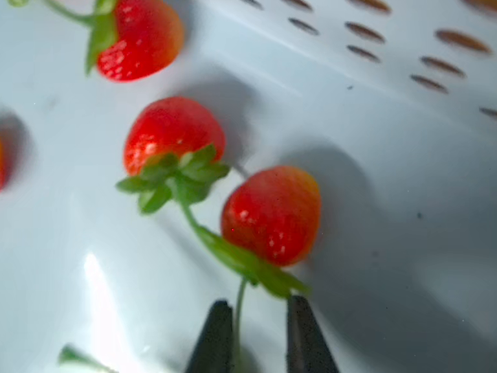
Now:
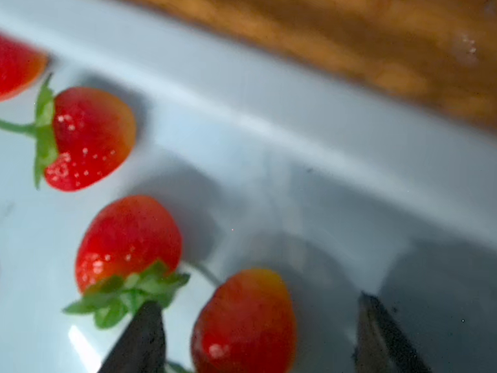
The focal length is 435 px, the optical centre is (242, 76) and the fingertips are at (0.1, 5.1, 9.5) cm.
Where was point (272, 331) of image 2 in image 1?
[298, 216]
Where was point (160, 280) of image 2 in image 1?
[206, 167]
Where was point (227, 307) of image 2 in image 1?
[265, 193]
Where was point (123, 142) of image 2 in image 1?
[172, 44]
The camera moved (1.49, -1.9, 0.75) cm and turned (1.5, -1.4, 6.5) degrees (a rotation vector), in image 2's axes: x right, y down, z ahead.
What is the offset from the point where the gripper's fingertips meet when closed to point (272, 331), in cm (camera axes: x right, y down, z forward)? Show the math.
In image 1: (298, 216)
Lens distortion: small
Without the rotation = (298, 216) rotated by (-1.5, 1.4, -6.5) degrees = (326, 221)
Disparity in y = 221 - 331 = -110 px
Pixels from centre = 221 - 76 = 145 px
Depth = (focal length · move down - pixels from centre · move ahead) / disparity = (435 · (-1.9) - 145 · 0.75) / (-110) = (-826.5 - 108.75) / (-110) = -935.25 / (-110) = 8.5 cm
Right of the camera ≈ 0.6 cm
Down from the camera ≈ 4.7 cm
From the fingertips = (right, down, depth) - fingertips = (0.6, 4.7, 8.5) - (0.1, 5.1, 9.5) = (0.5, -0.4, -1.0) cm
Between the fingers? yes
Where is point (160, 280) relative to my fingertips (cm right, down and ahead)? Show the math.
In image 1: (206, 167)
Lens distortion: small
Without the rotation = (206, 167) rotated by (-1.5, 1.4, -6.5) degrees = (228, 182)
Disparity in y = 182 - 280 = -98 px
Pixels from centre = 182 - 76 = 106 px
Depth = (focal length · move down - pixels from centre · move ahead) / disparity = (435 · (-1.9) - 106 · 0.75) / (-98) = (-826.5 - 79.5) / (-98) = -906 / (-98) = 9.2 cm
Right of the camera ≈ -1.8 cm
Down from the camera ≈ 4.1 cm
From the fingertips = (right, down, depth) - fingertips = (-1.8, 4.1, 9.2) - (0.1, 5.1, 9.5) = (-1.9, -1.0, -0.3) cm
Between the fingers? maybe
